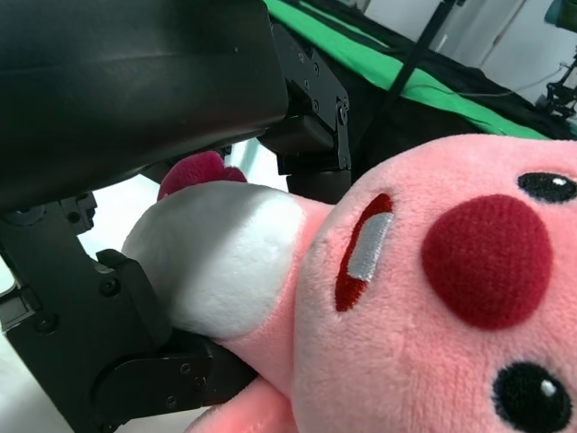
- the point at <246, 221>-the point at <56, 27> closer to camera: the point at <56, 27>
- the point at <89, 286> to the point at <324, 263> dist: 5.2 centimetres
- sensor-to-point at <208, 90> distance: 7.1 centimetres
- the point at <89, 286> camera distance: 8.0 centimetres
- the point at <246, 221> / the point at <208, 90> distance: 3.8 centimetres
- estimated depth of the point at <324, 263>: 8.5 centimetres
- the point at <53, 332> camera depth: 7.6 centimetres
